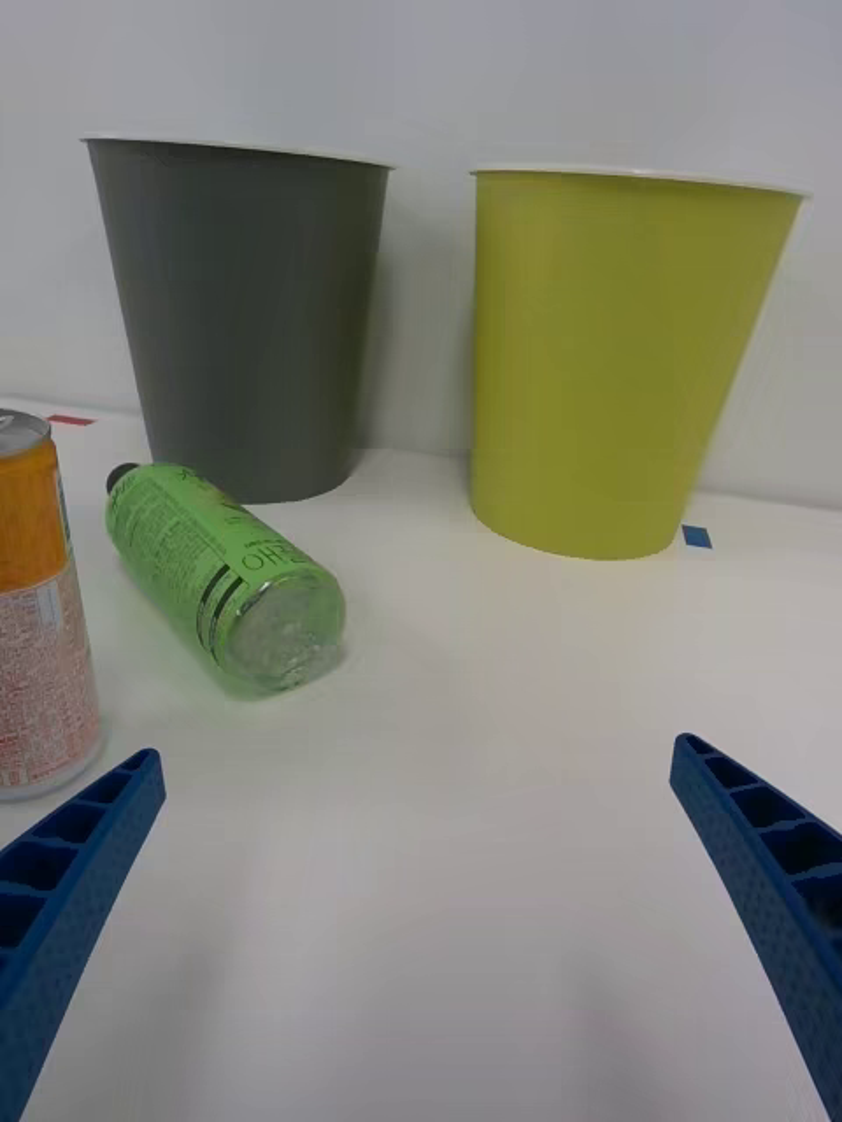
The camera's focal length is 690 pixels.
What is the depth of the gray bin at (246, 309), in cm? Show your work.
Physical size ≈ 16.5 cm
Edge pixels: (123, 312), (364, 337)
Size in pixels = √((364 − 123)² + (337 − 312)²) = 242 px
Distance = focal length × physical size / size in pixels = 690 × 16.5 / 242 = 47.0 cm
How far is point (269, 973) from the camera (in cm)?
20.4
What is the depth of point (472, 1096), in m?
0.179
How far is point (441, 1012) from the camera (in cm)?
19.7
